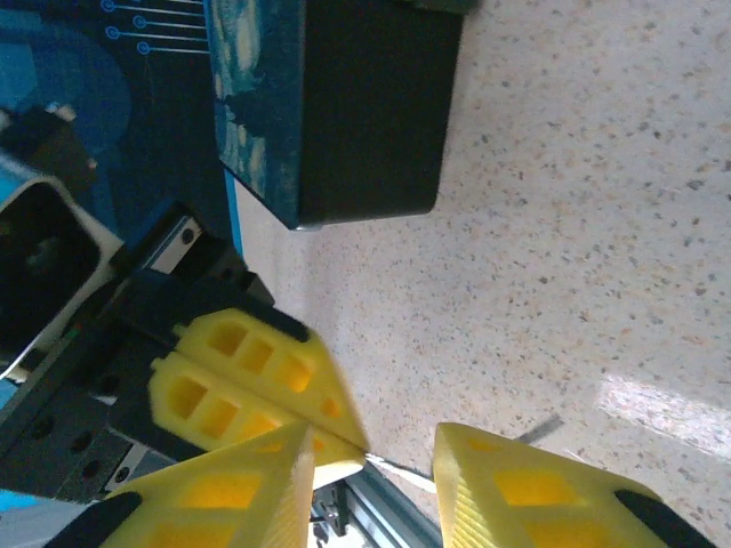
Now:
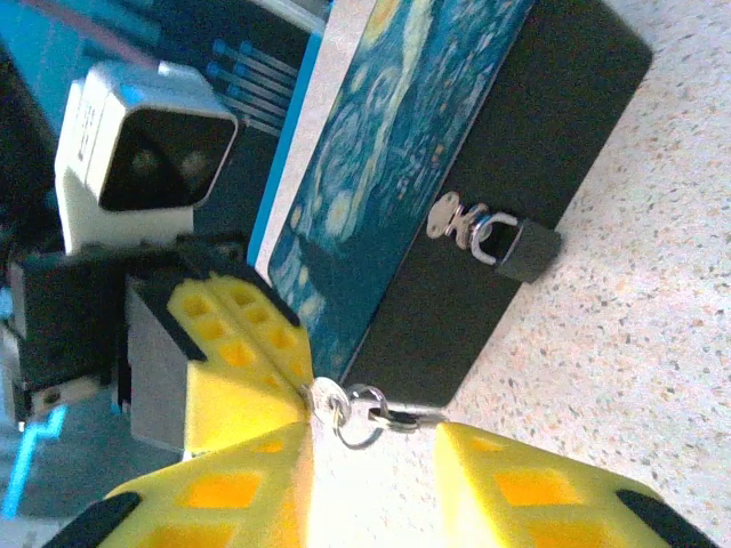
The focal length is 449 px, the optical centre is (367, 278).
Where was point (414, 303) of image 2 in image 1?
[340, 80]
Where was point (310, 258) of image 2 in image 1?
[240, 113]
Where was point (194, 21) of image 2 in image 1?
out of view
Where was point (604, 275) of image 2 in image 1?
out of view
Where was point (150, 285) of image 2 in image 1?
moved
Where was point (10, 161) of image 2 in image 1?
out of view
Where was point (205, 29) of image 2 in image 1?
out of view
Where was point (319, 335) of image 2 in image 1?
[270, 174]
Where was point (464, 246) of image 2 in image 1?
out of view
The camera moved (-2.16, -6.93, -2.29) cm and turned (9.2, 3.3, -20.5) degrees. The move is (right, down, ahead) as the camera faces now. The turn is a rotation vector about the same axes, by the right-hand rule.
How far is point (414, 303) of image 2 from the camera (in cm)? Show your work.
Same point in image 1: (340, 80)
Lens distortion: small
Corrected for the turn = (340, 80) rotated by (-9.2, -3.3, 20.5) degrees = (372, 158)
Shift in y = 158 - 303 = -145 px
Pixels from centre = 158 - 278 = -120 px
Depth = (focal length * move down - pixels from centre * move ahead) / shift = (449 * (-6.93) - (-120) * (-2.29)) / (-145) = (-3111.57 - 274.8) / (-145) = -3386.37 / (-145) = 23.4 cm
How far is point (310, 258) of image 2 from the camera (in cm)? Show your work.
Same point in image 1: (240, 113)
Lens distortion: small
Corrected for the turn = (240, 113) rotated by (-9.2, -3.3, 20.5) degrees = (271, 151)
Shift in y = 151 - 258 = -107 px
Pixels from centre = 151 - 278 = -127 px
Depth = (focal length * move down - pixels from centre * move ahead) / shift = (449 * (-6.93) - (-127) * (-2.29)) / (-107) = (-3111.57 - 290.83) / (-107) = -3402.4 / (-107) = 31.8 cm
